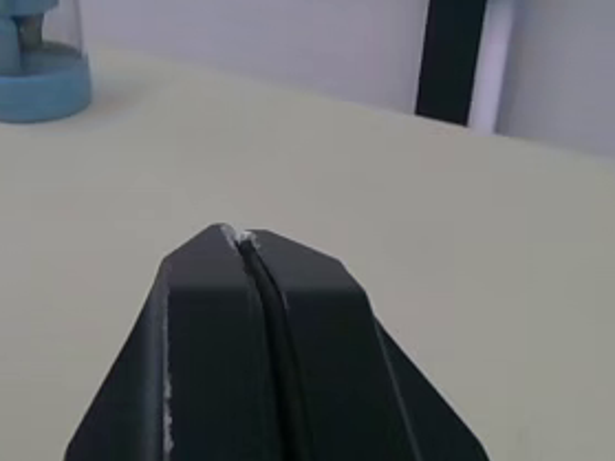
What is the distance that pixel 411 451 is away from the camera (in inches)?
2.59

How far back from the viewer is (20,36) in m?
0.513

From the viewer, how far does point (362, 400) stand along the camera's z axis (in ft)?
0.221

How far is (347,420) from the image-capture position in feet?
0.215

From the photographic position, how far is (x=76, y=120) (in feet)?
1.779

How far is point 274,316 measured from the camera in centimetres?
7.3

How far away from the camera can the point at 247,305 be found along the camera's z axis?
0.074 m

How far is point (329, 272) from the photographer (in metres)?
0.080

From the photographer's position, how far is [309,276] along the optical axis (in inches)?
3.10
